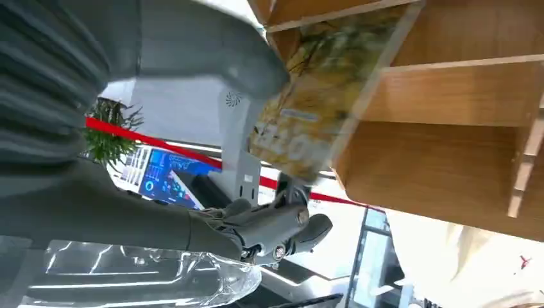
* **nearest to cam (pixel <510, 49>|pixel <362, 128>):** Pixel <510, 49>
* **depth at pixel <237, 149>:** 118.8 cm
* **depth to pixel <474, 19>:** 9.6 cm
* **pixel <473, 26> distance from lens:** 9.5 cm
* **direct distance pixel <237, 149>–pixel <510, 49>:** 112.4 cm
